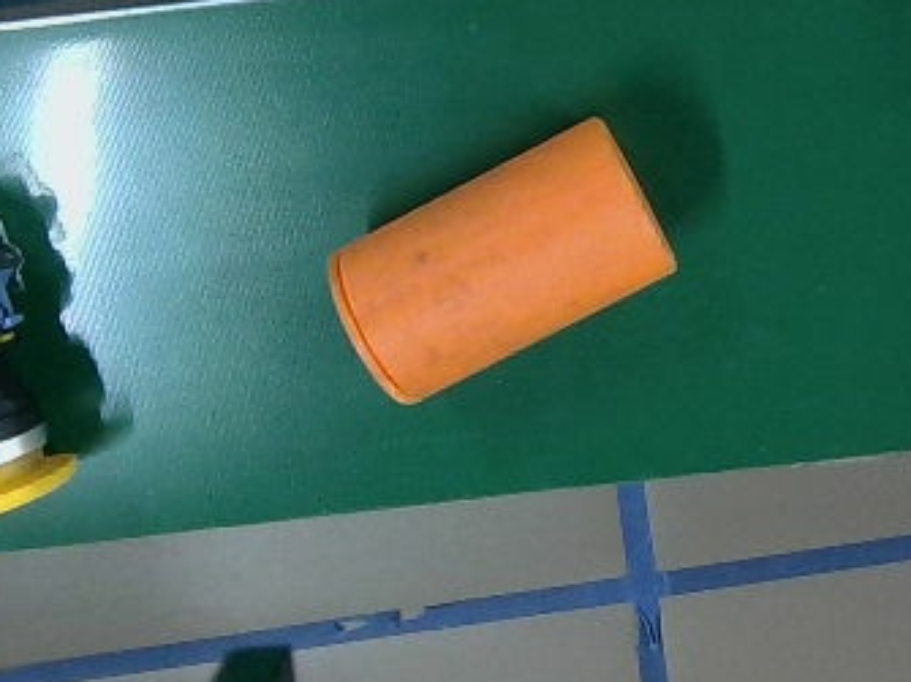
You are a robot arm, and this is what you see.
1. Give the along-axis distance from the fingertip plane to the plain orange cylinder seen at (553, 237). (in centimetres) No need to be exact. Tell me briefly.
Around 17 centimeters to go.
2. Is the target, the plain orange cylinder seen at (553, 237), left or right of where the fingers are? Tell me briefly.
Left.
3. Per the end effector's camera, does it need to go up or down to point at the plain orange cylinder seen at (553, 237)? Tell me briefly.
Up, in the camera frame.
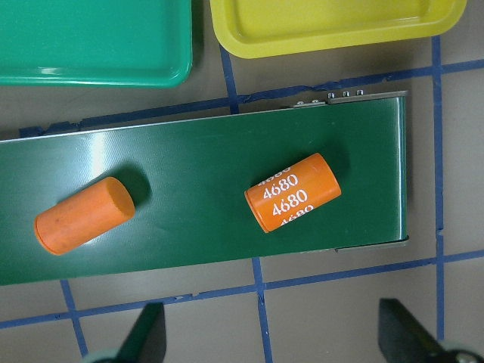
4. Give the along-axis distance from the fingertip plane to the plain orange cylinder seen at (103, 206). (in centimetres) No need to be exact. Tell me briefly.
Around 17 centimeters to go.
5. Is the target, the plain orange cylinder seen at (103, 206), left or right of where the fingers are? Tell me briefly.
Left.
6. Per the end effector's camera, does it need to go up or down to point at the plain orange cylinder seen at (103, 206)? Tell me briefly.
Up, in the camera frame.
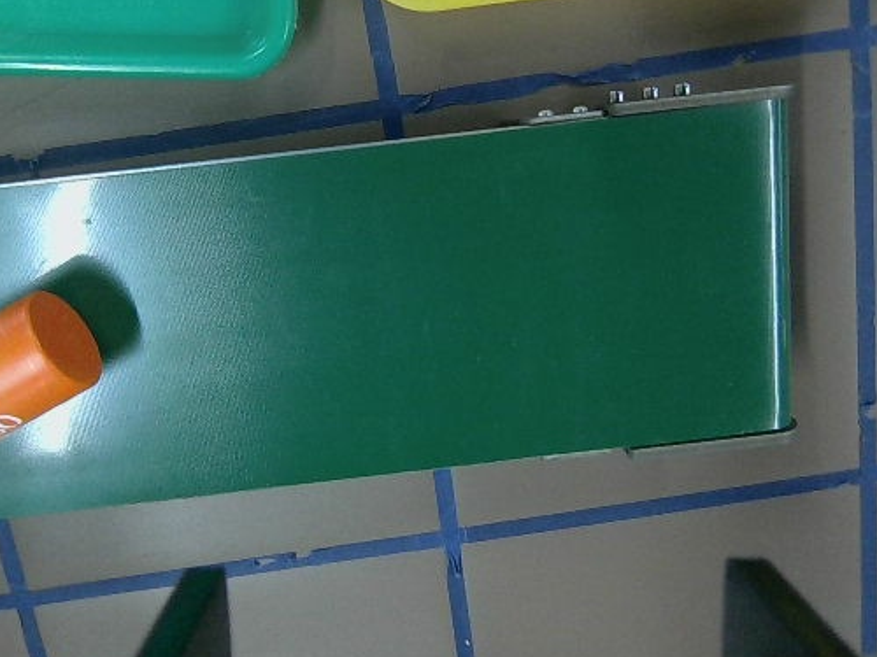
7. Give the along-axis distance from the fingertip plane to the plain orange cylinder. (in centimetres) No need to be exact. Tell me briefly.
Around 17 centimeters to go.
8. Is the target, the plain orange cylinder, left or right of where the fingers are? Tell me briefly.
Left.
